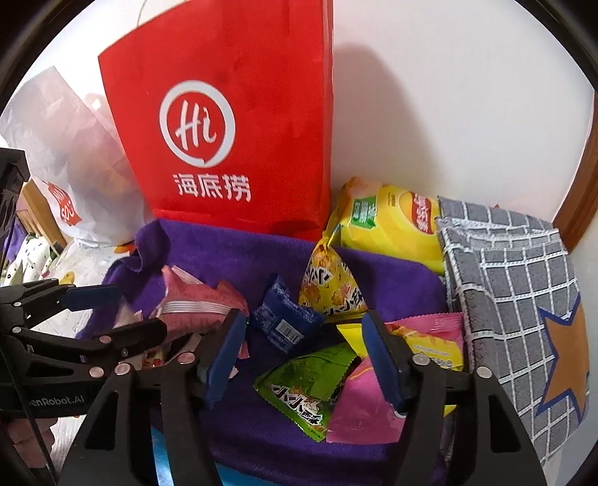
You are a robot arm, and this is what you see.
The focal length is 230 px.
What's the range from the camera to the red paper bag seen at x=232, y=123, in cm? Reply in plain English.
The camera sees the red paper bag seen at x=232, y=123 at a depth of 15 cm.
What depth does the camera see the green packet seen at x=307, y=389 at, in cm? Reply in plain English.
The estimated depth of the green packet seen at x=307, y=389 from the camera is 13 cm.
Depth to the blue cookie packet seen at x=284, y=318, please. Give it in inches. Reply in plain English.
The blue cookie packet seen at x=284, y=318 is at a depth of 7 in.
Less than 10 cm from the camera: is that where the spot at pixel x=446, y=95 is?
no
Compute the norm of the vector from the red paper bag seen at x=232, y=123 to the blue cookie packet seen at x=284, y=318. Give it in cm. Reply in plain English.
The direct distance between the red paper bag seen at x=232, y=123 and the blue cookie packet seen at x=284, y=318 works out to 16 cm.
